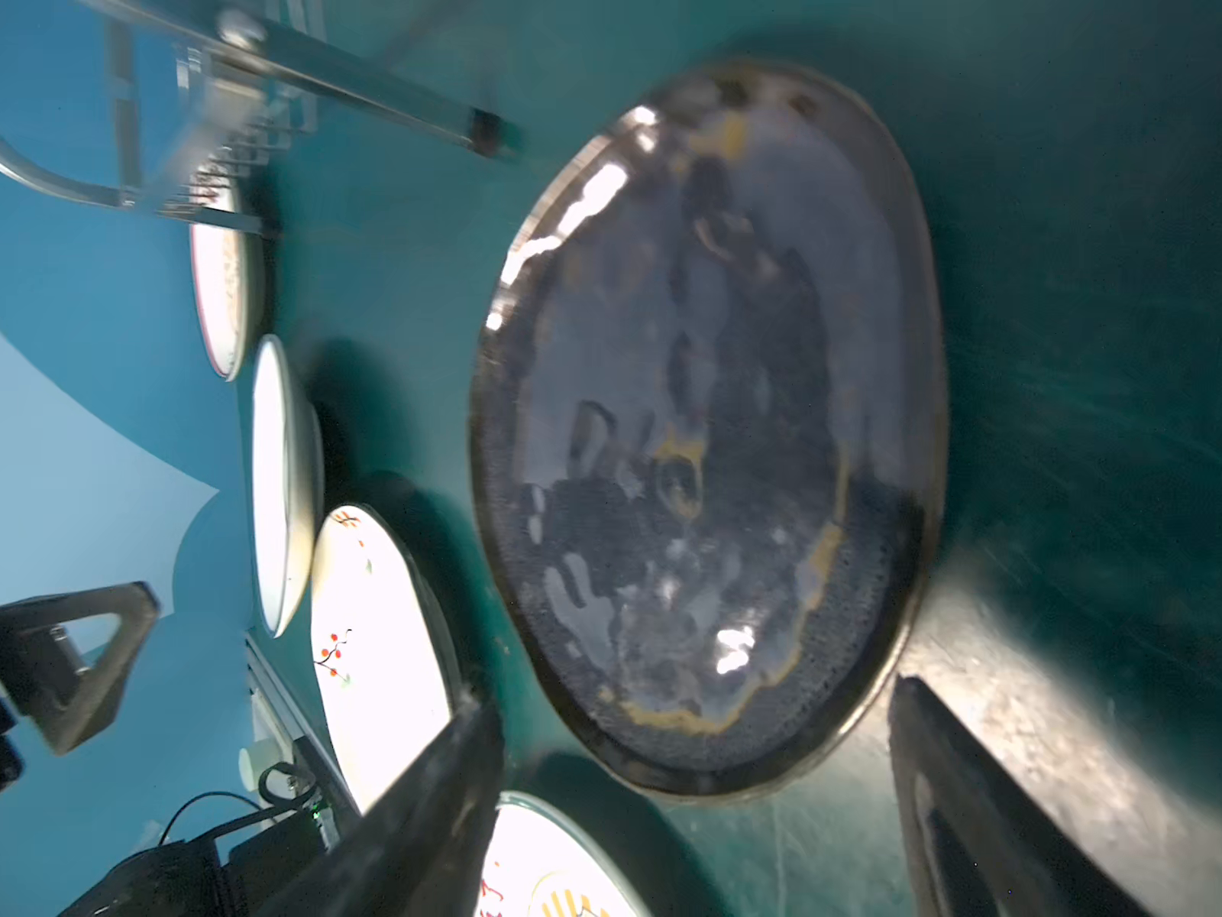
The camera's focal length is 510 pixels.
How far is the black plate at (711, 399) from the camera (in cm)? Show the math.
Real size ~ 18.0 cm
Edges: (708, 67), (708, 795)
Size in the image = 795 - 67 = 728 px
Depth = focal length * real size / size in the image = 510 * 18.0 / 728 = 12.6 cm
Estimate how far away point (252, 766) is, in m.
0.519
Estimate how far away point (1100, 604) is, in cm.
9.8
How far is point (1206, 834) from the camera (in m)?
0.090
